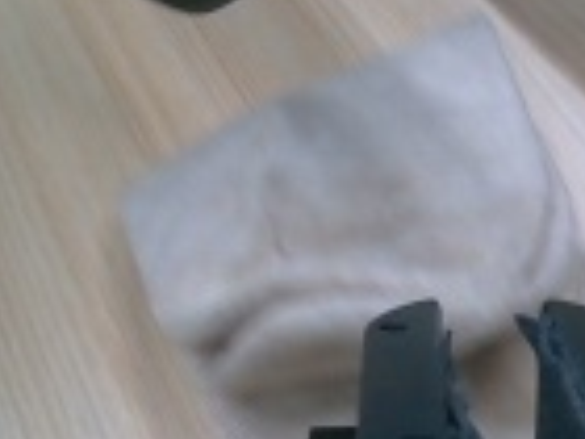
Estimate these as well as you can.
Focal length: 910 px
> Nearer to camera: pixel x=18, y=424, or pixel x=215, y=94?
Pixel x=18, y=424
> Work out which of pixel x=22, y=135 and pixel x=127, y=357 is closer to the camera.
Pixel x=127, y=357
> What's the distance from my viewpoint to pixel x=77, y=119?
23.7 cm
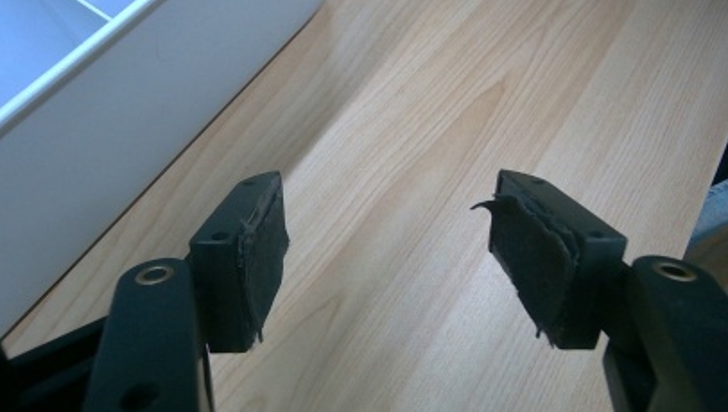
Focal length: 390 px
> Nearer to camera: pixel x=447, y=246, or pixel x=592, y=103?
Pixel x=447, y=246
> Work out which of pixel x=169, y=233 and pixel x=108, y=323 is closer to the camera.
Pixel x=108, y=323
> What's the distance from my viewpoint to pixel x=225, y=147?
18.0 cm
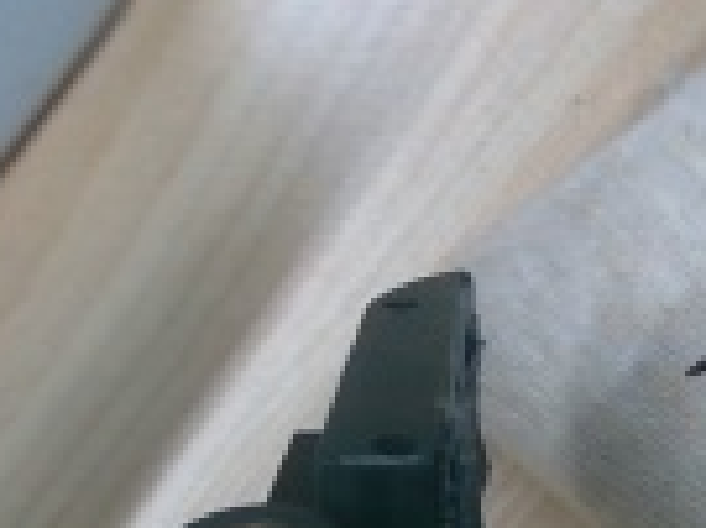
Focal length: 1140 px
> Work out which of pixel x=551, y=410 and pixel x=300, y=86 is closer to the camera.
Pixel x=551, y=410
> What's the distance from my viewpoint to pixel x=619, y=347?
11.4 cm
